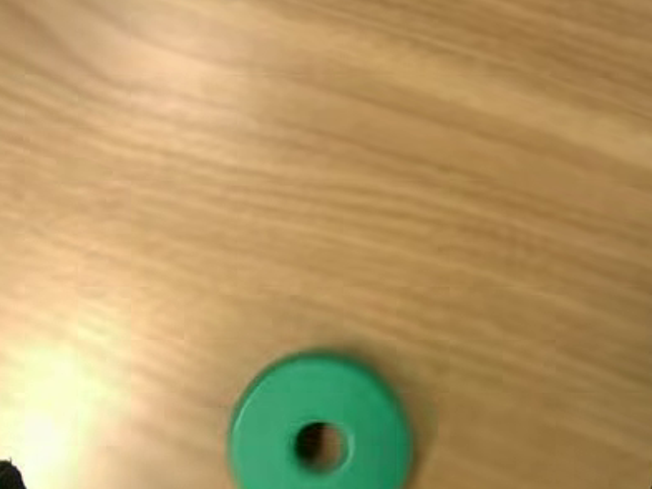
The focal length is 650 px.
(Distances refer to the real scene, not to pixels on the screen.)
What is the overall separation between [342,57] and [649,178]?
4.58 inches

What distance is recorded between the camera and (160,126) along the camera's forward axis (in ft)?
0.761

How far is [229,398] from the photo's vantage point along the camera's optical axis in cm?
21.9

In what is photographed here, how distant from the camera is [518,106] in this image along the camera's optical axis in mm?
229

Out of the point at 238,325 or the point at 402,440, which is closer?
the point at 402,440

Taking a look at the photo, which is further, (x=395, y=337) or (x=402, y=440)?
(x=395, y=337)

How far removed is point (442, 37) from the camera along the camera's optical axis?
233mm

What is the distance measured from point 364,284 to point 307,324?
2.4 cm

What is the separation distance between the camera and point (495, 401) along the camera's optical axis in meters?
0.216

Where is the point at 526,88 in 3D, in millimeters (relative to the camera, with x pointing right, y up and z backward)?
(71, 55, -229)

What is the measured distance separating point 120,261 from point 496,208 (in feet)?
0.436

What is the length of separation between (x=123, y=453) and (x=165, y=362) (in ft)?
0.111

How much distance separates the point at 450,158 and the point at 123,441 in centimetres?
14.9

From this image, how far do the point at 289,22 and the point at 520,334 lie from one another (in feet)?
0.452

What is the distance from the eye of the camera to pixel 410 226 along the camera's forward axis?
22.4 cm

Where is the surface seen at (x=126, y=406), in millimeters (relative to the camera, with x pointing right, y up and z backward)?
(-68, -56, -220)

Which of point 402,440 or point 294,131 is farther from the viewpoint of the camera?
point 294,131

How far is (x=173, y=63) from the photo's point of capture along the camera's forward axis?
9.25 inches

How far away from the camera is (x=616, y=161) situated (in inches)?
8.86

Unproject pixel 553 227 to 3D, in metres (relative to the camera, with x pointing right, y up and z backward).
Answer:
(0.079, 0.006, -0.223)

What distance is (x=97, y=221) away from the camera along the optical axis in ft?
0.750
